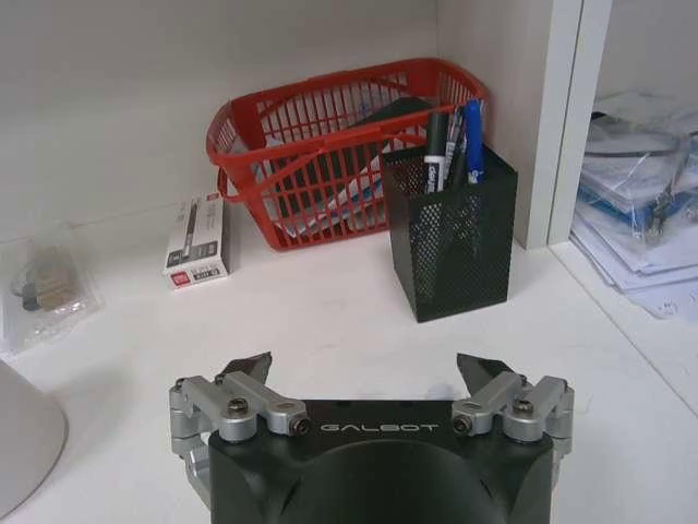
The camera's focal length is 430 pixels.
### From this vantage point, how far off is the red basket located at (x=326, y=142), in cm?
33.5

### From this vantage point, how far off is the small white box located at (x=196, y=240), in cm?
43.5

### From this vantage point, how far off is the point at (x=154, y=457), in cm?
27.7

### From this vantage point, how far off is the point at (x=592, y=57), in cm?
27.6

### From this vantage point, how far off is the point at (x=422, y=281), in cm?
30.2

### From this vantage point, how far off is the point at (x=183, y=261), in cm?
40.9

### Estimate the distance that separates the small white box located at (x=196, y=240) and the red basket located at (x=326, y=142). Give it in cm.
18.4

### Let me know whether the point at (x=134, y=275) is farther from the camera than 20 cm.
Yes.

